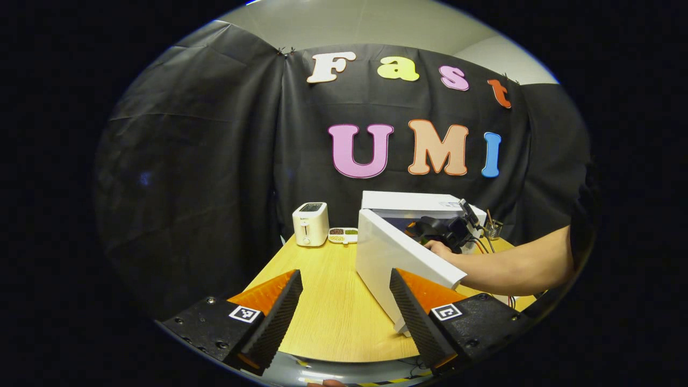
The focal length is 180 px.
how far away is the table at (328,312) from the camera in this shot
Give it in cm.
32.2 centimetres

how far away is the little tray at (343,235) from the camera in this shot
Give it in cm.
72.1 centimetres

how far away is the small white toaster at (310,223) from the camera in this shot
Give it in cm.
62.8 centimetres

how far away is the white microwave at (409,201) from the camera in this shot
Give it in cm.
53.7 centimetres

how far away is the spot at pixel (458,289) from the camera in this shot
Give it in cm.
36.4 centimetres

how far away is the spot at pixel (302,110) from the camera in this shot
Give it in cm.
78.1 centimetres

